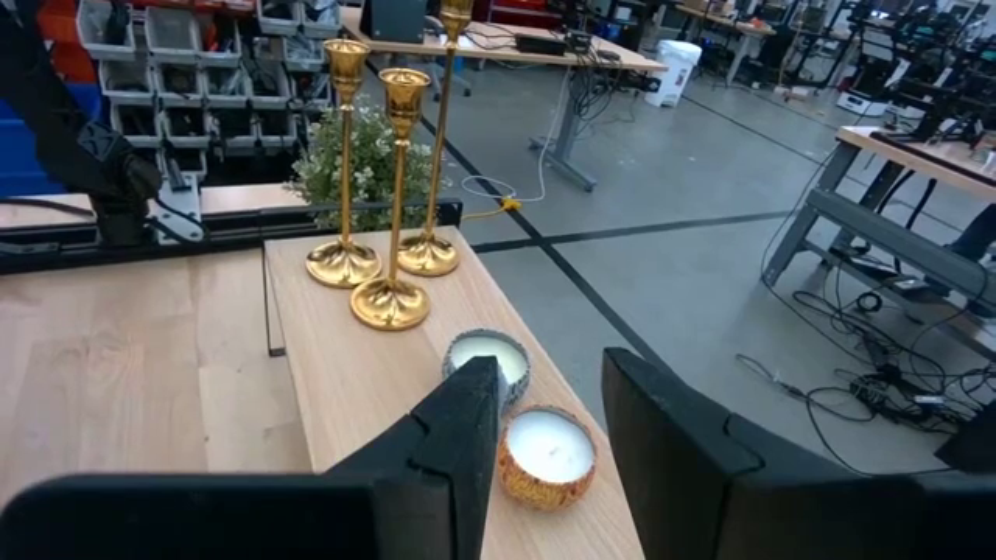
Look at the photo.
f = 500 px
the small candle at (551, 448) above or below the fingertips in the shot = below
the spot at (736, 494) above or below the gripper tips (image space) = below
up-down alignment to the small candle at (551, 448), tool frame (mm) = down by 146
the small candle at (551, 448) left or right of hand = right
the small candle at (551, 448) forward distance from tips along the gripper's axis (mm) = 156
